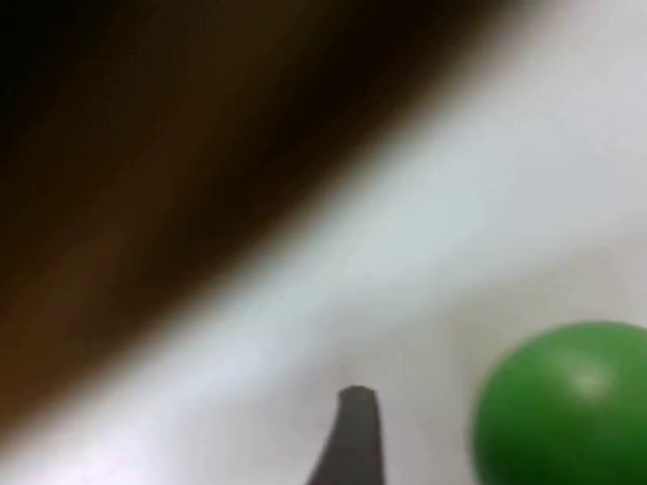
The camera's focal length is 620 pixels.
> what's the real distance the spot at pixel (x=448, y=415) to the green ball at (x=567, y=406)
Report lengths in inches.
1.1 in
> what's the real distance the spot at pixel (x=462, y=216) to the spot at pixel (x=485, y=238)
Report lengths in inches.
0.3 in
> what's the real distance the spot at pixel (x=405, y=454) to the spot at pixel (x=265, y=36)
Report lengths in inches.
3.6 in
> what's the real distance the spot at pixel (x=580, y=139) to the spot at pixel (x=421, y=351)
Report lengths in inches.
2.2 in
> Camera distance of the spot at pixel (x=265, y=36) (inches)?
5.3 in
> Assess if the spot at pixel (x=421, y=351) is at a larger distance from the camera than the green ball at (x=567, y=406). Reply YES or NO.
YES
